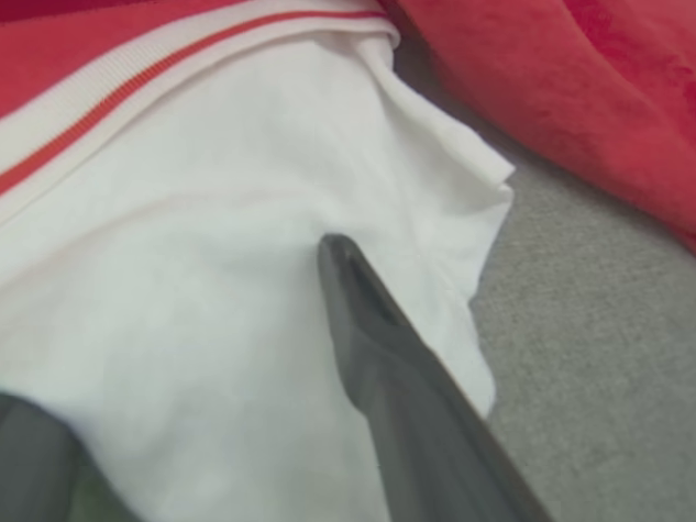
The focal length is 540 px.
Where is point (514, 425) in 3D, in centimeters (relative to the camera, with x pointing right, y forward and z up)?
(3.6, 13.1, -3.6)

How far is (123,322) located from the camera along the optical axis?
0.09 metres

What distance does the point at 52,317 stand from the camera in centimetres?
8.4

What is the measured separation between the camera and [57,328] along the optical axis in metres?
0.08

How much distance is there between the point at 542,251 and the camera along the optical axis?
15.6 cm

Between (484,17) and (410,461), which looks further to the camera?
(484,17)

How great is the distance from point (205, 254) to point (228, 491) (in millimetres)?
42

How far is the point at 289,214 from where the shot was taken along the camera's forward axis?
0.362 ft

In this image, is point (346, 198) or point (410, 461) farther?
point (346, 198)

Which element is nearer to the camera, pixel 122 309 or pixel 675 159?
pixel 122 309

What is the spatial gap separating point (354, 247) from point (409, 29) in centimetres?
8.3

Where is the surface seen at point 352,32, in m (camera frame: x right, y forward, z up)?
(0.001, 0.136, 0.058)

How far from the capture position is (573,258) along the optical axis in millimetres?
159

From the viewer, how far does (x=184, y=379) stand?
0.09 m

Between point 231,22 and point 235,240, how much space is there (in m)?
0.06

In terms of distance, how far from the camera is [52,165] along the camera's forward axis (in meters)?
0.10

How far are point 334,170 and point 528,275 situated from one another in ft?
0.20
